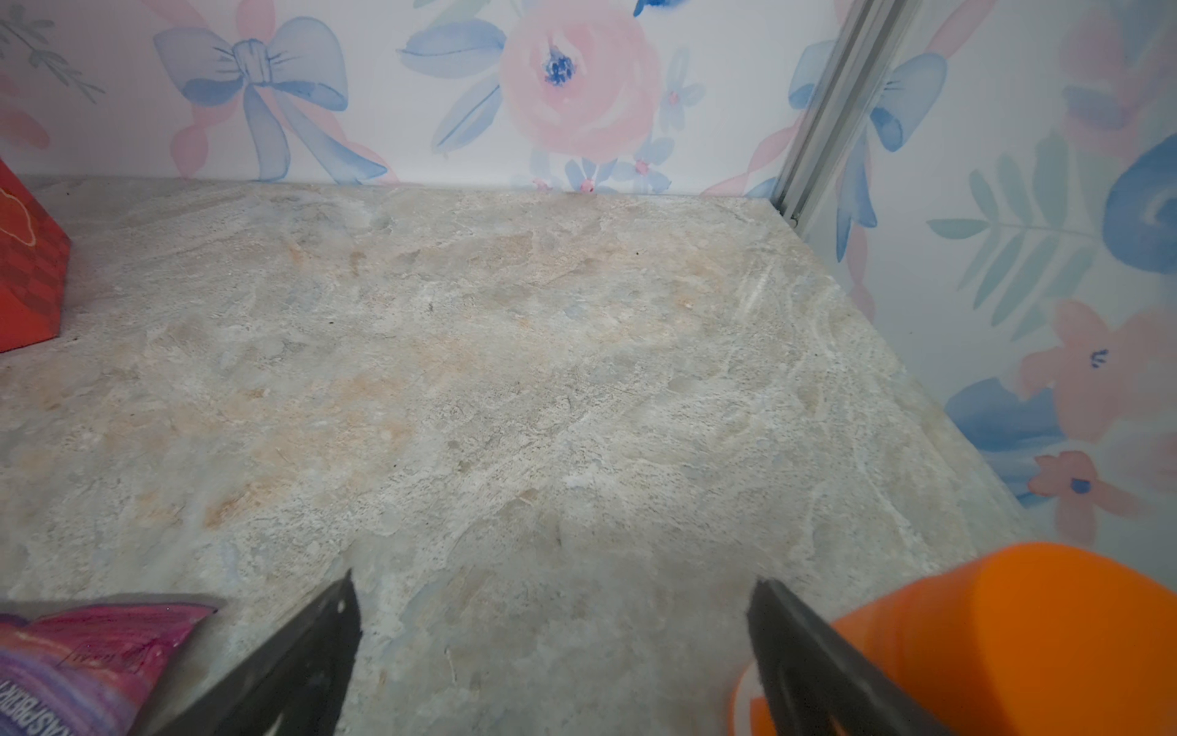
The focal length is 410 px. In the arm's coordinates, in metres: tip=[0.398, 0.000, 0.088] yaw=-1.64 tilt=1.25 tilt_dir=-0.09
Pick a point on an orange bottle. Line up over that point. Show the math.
Orange bottle: at (1019, 636)
Going straight down, the gripper lands at: (539, 679)
Gap right in the image: about 0.074 m
Gap up in the image: about -0.013 m, ignoring height (the point only appears above the landing spot because of the viewpoint)
Image right, in the arm's axes = (cos(yaw), sin(yaw)) = (cos(-1.64), sin(-1.64)) = (-0.069, -0.998)
Image up, in the arm's axes = (-sin(yaw), cos(yaw)) = (0.998, -0.069)
Move = gap right * image right + gap up * image up = 0.074 * (-0.069, -0.998) + (-0.013) * (0.998, -0.069) = (-0.018, -0.073) m
Target = tip + move = (0.398, 0.000) + (-0.018, -0.073) = (0.380, -0.073) m
Length of the move = sqrt((-0.018)^2 + (-0.073)^2) = 0.075 m
Lined up before moving (within 0.02 m)? 0.075 >= 0.02, so no
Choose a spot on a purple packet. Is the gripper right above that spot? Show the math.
Purple packet: at (82, 663)
Going straight down, the gripper lands at: (539, 679)
Gap right in the image: about -0.139 m
Gap up in the image: about -0.001 m
Image right, in the arm's axes = (cos(yaw), sin(yaw)) = (cos(-1.64), sin(-1.64)) = (-0.069, -0.998)
Image up, in the arm's axes = (-sin(yaw), cos(yaw)) = (0.998, -0.069)
Move = gap right * image right + gap up * image up = -0.139 * (-0.069, -0.998) + (-0.001) * (0.998, -0.069) = (0.009, 0.139) m
Target = tip + move = (0.398, 0.000) + (0.009, 0.139) = (0.407, 0.139) m
Length of the move = sqrt(0.009^2 + 0.139^2) = 0.139 m
Lined up (within 0.02 m)? 0.139 >= 0.02, so no
